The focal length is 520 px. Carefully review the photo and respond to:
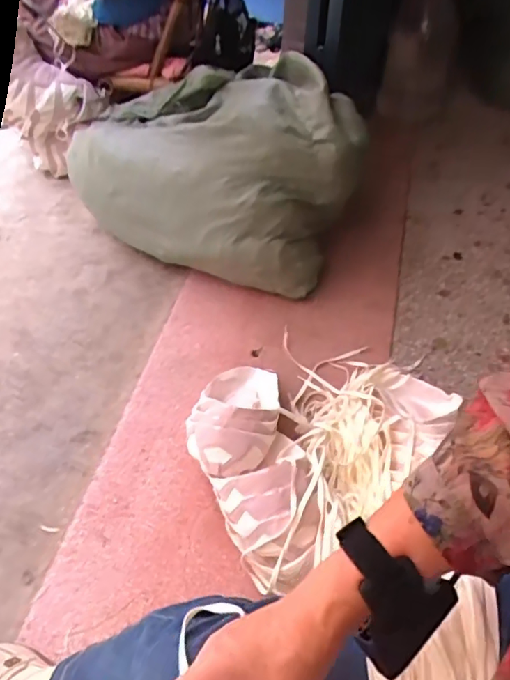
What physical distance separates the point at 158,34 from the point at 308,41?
18.54 inches

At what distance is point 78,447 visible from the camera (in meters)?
1.007

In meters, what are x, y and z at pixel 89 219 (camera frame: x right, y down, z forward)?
(-0.469, -0.343, 1.472)

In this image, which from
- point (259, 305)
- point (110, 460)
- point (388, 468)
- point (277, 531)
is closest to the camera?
point (277, 531)

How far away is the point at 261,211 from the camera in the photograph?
1.103 metres

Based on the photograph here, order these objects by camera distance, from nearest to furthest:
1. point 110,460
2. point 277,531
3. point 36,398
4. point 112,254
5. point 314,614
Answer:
point 314,614 → point 277,531 → point 110,460 → point 36,398 → point 112,254

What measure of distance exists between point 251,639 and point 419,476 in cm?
14.2

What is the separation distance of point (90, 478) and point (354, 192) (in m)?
0.826

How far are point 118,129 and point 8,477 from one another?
0.752 m

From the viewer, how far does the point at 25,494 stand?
3.152 ft

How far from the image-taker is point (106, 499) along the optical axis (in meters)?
0.919

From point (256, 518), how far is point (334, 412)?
0.310 m

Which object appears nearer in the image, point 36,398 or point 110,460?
point 110,460

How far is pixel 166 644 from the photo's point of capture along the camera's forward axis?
431 millimetres

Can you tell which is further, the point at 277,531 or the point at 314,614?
the point at 277,531

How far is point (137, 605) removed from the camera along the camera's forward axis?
82.0cm

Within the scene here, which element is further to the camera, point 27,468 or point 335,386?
point 335,386

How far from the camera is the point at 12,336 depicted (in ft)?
4.013

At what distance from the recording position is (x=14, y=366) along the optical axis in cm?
116.2

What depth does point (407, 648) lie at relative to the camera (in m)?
0.332

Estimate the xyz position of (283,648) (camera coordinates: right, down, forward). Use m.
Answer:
(0.017, 0.180, 0.304)

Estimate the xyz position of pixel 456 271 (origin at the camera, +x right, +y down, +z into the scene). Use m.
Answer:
(0.521, -0.178, 1.346)

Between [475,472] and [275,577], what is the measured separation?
0.532 m
